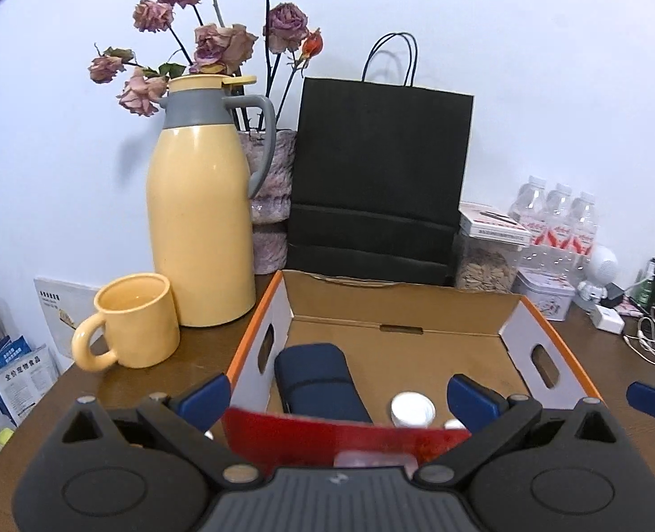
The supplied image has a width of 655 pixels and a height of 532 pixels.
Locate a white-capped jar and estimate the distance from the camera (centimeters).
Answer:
[413,409], 27.5 centimeters

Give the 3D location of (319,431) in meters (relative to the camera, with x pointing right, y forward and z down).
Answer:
(-0.006, 0.203, 0.110)

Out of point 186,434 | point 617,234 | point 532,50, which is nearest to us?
point 186,434

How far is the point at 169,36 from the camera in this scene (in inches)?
19.95

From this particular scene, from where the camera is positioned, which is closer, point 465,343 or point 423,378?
point 423,378

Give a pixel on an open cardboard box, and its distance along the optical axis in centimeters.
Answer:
(402, 307), 41.5 centimeters

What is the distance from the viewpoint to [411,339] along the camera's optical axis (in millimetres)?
409

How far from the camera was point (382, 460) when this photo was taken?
0.204 meters

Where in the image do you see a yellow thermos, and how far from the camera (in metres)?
(200, 199), 0.352 metres

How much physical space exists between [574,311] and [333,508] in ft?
2.192

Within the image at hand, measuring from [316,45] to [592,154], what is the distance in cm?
55.2

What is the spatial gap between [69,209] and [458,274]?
954mm

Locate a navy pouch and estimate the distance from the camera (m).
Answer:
[315,384], 0.281 m

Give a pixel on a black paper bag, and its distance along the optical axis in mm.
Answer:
[379, 175], 471 mm

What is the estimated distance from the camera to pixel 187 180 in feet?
1.120

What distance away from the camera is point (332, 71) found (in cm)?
51.3

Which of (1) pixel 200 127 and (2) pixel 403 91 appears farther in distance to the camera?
(2) pixel 403 91

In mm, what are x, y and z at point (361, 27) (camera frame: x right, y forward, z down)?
(54, 473, -424)

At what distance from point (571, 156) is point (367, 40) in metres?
0.433

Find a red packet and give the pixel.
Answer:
(339, 438)

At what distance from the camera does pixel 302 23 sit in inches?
13.25

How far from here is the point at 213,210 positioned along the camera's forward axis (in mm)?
364

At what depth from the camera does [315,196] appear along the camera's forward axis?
19.66 inches
